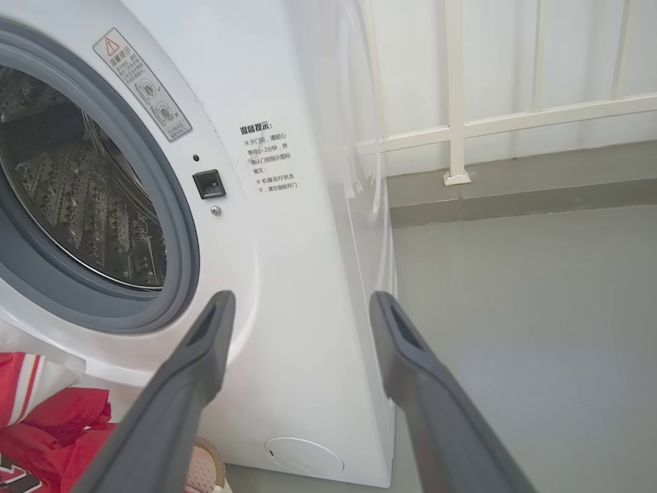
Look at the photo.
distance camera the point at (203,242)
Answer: 27.5 cm
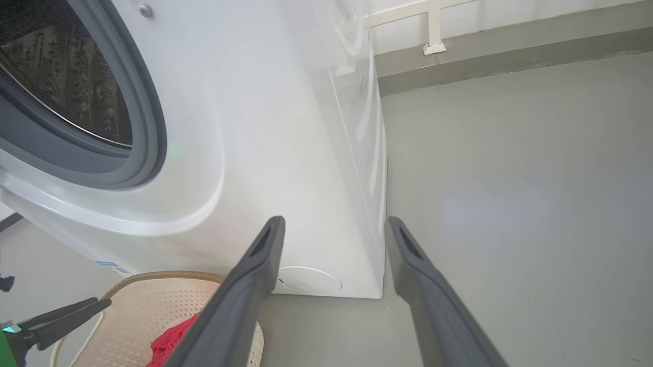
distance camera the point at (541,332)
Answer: 29.4 cm
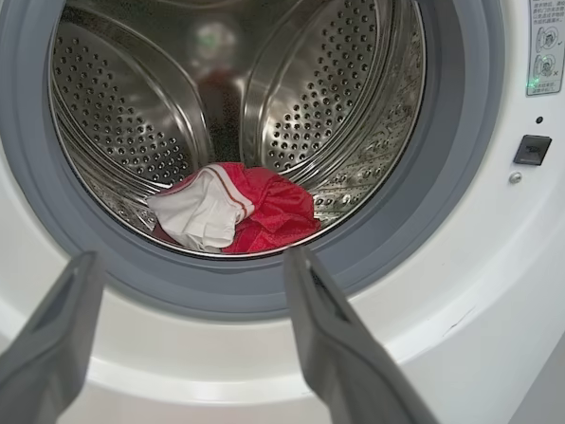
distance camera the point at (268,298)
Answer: 36.2 cm
